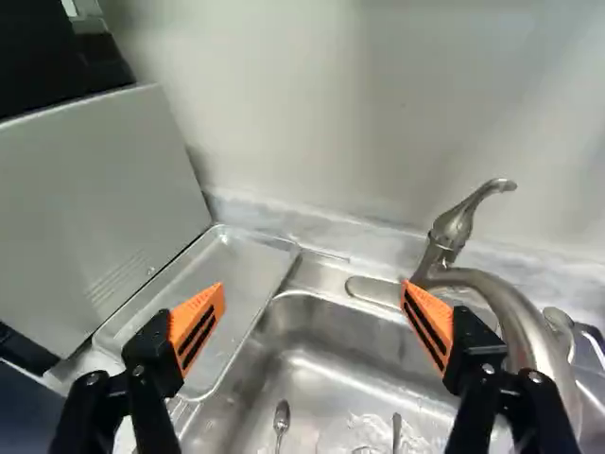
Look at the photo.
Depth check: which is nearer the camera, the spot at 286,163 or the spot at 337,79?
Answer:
Pretty sure it's the spot at 337,79.
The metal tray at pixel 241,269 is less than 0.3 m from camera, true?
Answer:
nope
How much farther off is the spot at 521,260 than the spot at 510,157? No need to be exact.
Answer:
0.07 m more distance.
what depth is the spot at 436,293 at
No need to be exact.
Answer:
It's about 0.34 m away.
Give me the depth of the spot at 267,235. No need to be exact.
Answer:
Looks like 0.53 m.
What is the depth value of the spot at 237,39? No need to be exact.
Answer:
Estimated at 0.34 m.
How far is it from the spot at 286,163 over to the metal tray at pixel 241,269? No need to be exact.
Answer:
About 0.24 m.
